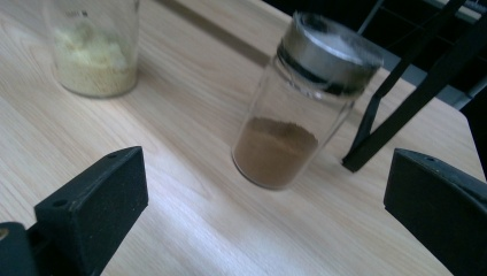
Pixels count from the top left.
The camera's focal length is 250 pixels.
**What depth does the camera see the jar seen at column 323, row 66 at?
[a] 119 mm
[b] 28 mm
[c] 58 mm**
[a]

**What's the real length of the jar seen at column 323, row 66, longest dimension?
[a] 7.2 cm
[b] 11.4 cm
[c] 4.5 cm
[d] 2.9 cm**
[b]

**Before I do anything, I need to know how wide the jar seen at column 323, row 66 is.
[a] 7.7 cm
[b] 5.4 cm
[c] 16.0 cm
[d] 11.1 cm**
[b]

